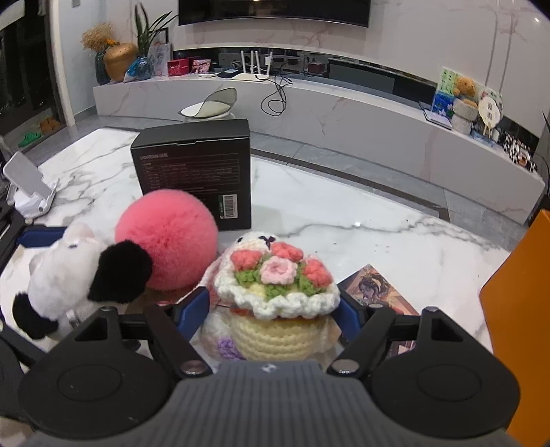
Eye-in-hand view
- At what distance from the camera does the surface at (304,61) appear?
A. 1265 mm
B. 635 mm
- A
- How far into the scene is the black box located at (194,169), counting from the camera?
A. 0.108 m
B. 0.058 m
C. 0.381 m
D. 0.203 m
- D
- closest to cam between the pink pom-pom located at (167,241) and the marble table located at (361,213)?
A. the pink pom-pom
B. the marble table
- A
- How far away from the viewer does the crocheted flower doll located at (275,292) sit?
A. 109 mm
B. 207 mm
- A
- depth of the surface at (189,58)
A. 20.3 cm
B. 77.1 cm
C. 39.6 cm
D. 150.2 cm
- D
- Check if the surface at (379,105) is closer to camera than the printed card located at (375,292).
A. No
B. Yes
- A
